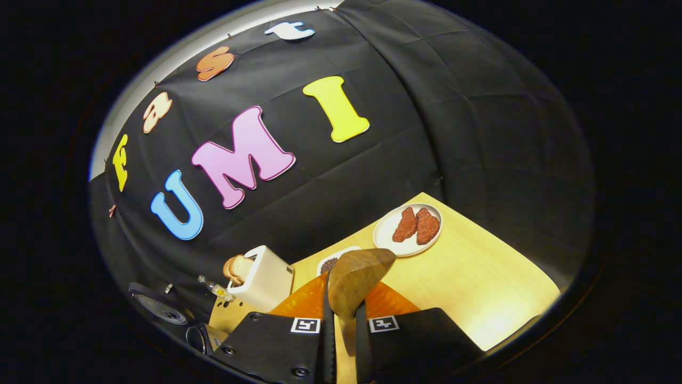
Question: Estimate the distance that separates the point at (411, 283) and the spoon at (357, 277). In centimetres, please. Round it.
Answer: approx. 33 cm

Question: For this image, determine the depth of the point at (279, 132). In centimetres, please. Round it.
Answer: approx. 55 cm

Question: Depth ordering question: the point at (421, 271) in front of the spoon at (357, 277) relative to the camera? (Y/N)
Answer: N

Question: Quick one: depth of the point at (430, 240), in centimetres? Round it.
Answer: approx. 38 cm

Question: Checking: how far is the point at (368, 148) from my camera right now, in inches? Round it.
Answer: approx. 26 in

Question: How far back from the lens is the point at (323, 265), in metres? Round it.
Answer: approx. 0.51 m

